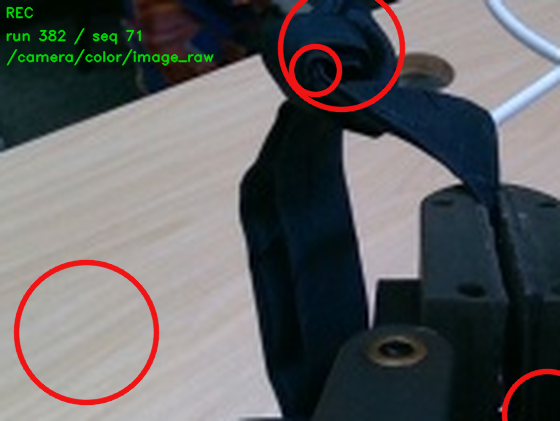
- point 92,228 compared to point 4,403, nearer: Point 4,403
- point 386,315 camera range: 9.6 cm
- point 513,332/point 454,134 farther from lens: Point 454,134
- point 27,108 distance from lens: 160.3 cm
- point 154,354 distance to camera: 35.1 cm
